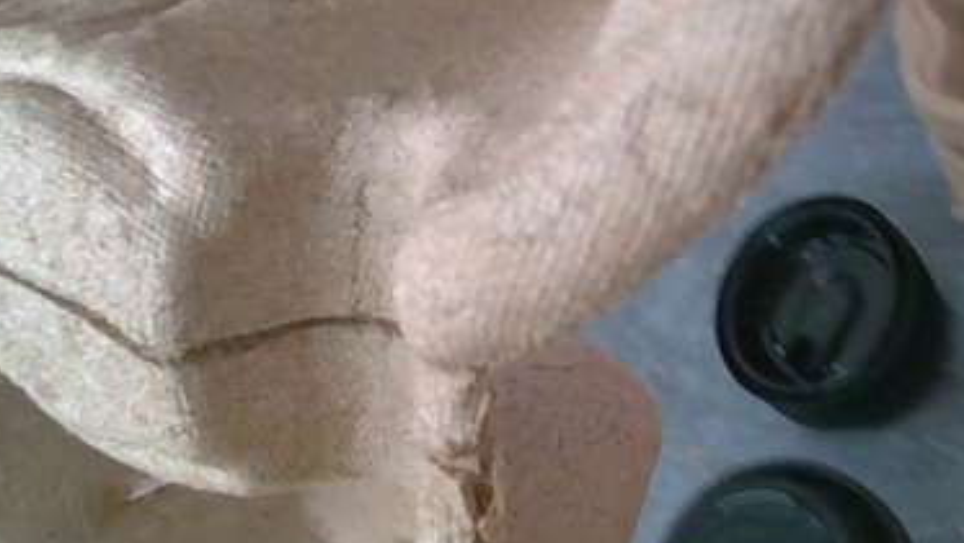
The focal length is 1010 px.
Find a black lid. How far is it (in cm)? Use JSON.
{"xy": [828, 301], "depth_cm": 42.1}
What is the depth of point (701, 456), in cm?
47.3
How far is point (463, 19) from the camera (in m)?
0.065
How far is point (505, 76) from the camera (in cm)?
6.0
